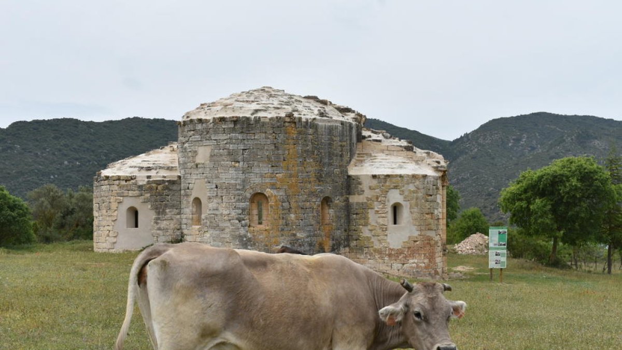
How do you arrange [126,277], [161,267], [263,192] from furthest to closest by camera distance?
[263,192], [126,277], [161,267]

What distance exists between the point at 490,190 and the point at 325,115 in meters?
45.8

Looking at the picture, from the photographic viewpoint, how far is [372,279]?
23.0ft

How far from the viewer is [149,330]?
635cm

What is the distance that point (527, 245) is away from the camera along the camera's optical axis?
3497cm

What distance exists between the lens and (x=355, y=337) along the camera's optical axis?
657 cm

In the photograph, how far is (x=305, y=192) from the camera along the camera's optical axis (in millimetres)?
21078

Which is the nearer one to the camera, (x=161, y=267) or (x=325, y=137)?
(x=161, y=267)

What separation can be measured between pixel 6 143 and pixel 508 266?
4721 centimetres

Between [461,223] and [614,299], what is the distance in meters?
26.8

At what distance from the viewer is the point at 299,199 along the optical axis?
21.0 meters

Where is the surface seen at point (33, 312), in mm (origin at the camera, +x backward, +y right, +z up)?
(-11422, -4596, -2287)

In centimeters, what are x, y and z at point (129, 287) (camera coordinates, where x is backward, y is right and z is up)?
(-630, -166, -102)

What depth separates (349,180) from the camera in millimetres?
22438

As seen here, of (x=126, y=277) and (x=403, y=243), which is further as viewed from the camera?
(x=403, y=243)

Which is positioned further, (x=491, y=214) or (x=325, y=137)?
(x=491, y=214)

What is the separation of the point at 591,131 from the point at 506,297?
66.0 meters

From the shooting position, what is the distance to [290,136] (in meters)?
21.0

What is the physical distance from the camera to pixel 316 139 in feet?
70.3

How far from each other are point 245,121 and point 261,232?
11.1ft

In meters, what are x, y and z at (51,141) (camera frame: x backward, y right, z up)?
(-60.81, -22.91, 2.93)

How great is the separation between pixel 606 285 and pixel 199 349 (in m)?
19.7

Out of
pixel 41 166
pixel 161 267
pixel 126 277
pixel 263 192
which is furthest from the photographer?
pixel 41 166
